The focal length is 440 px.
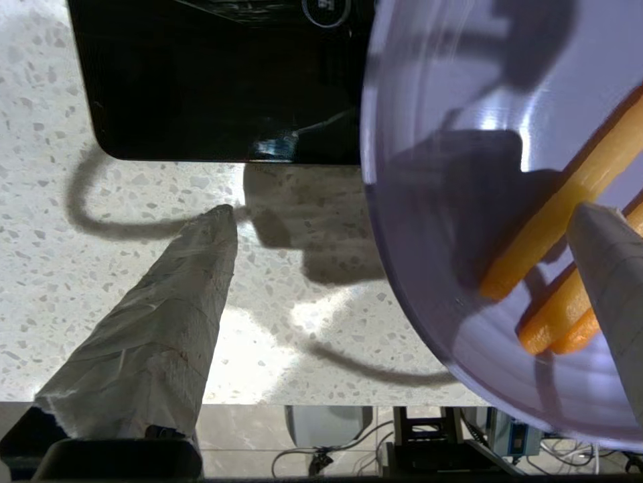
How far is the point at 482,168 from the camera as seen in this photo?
0.121 m

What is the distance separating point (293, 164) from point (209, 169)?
0.027 meters

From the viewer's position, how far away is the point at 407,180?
0.114m

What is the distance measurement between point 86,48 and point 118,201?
46 mm

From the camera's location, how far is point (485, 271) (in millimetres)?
127

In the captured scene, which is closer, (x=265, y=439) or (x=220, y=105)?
(x=220, y=105)

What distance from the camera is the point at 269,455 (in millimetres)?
1327

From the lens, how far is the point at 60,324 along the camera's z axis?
0.169m

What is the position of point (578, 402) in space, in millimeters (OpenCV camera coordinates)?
(74, 47, 117)

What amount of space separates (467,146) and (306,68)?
50mm

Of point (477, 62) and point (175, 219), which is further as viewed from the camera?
point (175, 219)

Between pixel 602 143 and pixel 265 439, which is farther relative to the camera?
pixel 265 439

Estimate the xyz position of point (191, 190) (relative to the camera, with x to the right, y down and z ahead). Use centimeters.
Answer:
(-4.2, -1.6, 14.5)

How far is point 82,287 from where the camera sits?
0.532 feet

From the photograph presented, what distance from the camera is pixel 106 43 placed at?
127 millimetres

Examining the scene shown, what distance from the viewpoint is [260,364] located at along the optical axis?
0.168 metres

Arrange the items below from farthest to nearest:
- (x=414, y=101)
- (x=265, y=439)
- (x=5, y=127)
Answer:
(x=265, y=439) > (x=5, y=127) > (x=414, y=101)

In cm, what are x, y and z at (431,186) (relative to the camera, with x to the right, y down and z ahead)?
(3.1, -1.5, 11.9)

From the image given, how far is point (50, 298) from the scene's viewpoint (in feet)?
0.542

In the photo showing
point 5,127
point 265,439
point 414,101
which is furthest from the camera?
point 265,439

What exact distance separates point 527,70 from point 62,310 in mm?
174

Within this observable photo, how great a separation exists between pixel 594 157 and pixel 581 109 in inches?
0.54

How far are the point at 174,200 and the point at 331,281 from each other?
0.191ft
